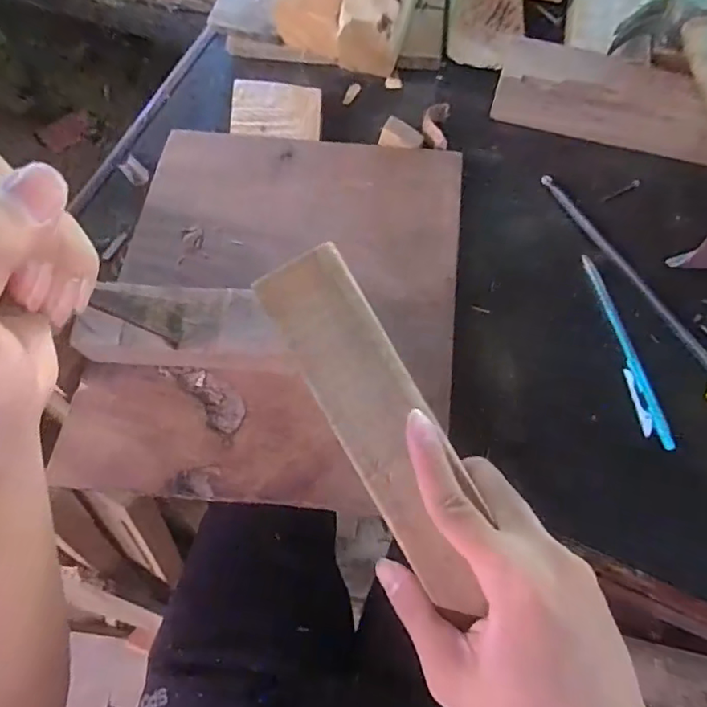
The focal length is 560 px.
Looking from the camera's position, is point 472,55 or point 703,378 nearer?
point 703,378

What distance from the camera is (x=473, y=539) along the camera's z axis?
243 mm

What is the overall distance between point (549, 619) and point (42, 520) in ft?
0.732

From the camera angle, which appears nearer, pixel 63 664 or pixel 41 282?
pixel 41 282

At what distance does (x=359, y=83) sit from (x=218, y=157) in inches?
5.49

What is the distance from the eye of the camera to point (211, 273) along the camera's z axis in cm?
37.6

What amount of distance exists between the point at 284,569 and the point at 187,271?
283mm

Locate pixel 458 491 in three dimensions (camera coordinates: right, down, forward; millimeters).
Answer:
(49, 64, 258)

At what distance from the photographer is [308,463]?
1.077 ft

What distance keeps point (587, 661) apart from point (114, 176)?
431mm

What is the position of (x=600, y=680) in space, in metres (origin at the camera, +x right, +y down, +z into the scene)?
(0.107, 0.142, 0.241)

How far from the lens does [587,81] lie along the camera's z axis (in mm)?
396

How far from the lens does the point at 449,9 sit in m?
0.459

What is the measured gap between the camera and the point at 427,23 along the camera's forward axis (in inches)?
18.07

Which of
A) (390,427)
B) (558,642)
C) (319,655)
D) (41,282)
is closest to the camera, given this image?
(41,282)

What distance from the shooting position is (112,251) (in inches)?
15.97

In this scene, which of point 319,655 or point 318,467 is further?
point 319,655

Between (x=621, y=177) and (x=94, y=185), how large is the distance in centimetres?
39.9

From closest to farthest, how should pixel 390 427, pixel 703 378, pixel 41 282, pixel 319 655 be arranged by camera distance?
pixel 41 282
pixel 390 427
pixel 703 378
pixel 319 655

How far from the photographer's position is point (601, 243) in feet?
1.284

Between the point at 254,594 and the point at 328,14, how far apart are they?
1.571ft

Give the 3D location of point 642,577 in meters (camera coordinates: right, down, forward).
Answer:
(0.169, 0.131, 0.325)

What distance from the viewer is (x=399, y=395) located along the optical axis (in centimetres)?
27.4
